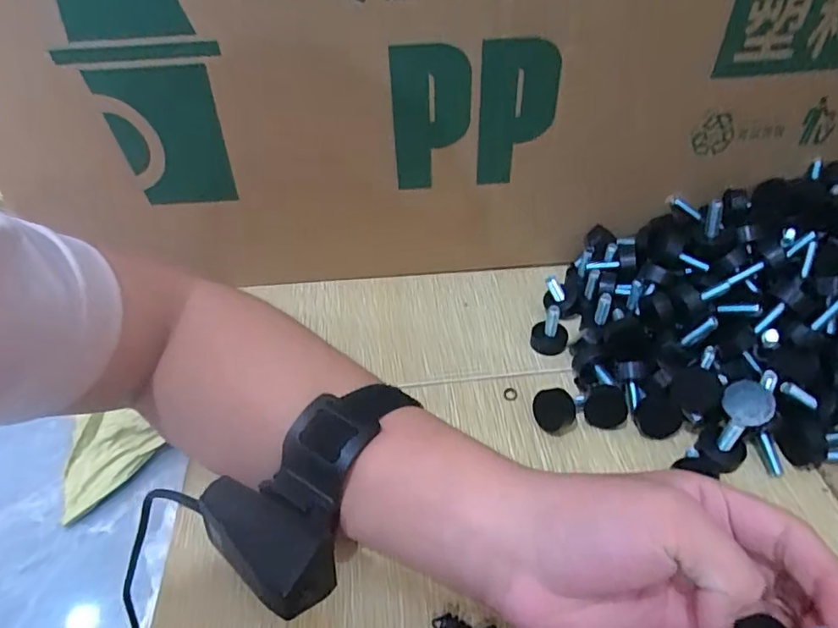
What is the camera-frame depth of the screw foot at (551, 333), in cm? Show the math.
Opposite edges: (551, 304), (551, 355)
Physical span across the line of sight ≈ 3.4 cm
Span in the image = 355 - 304 = 51 px
Focal length ≈ 530 px
Depth = focal length · physical span / span in the image = 530 · 3.4 / 51 = 35.3 cm
